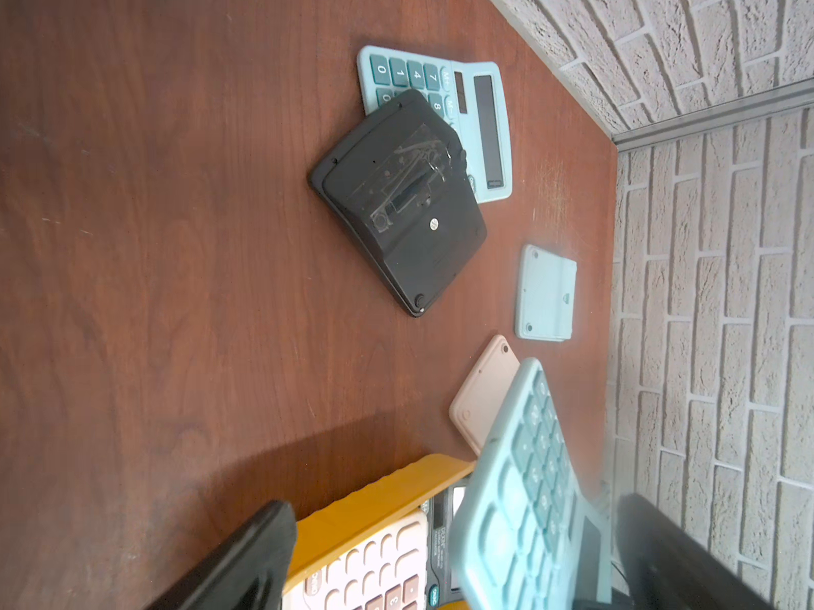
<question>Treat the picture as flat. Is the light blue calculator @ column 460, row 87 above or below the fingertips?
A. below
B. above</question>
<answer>B. above</answer>
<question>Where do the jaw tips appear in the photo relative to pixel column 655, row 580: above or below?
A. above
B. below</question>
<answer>A. above</answer>
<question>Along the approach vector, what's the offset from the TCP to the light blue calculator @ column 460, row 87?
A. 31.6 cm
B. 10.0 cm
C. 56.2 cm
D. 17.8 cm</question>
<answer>A. 31.6 cm</answer>
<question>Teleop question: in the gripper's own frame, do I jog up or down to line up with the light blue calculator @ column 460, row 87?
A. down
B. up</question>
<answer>B. up</answer>
